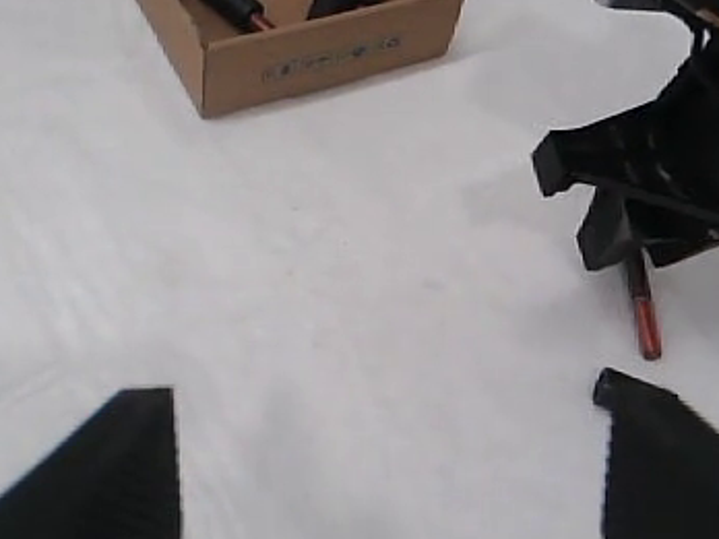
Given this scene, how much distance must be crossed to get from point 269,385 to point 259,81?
0.521 feet

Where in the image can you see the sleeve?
(612, 387)

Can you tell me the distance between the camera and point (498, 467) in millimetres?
445

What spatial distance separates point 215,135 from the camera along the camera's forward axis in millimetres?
519

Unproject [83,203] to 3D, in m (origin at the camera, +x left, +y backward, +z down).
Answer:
(0.130, -0.484, -0.031)

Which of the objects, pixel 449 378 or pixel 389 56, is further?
pixel 389 56

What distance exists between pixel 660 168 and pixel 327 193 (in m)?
0.18

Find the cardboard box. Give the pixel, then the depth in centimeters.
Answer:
(310, 60), 51.8 centimeters

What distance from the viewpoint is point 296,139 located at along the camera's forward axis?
525 mm

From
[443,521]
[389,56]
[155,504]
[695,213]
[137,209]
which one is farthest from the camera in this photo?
[389,56]

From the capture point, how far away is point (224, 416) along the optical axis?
43.8cm

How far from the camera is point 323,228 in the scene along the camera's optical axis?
1.634ft

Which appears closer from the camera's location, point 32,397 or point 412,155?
point 32,397

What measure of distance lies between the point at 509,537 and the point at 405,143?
0.21m

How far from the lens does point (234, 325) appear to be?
1.516 feet

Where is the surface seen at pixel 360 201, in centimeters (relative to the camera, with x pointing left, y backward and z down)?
(-0.1, -51.0, -3.4)

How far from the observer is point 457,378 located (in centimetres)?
46.5

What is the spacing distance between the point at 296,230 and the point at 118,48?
14.6 cm

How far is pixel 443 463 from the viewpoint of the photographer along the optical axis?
44.2 centimetres
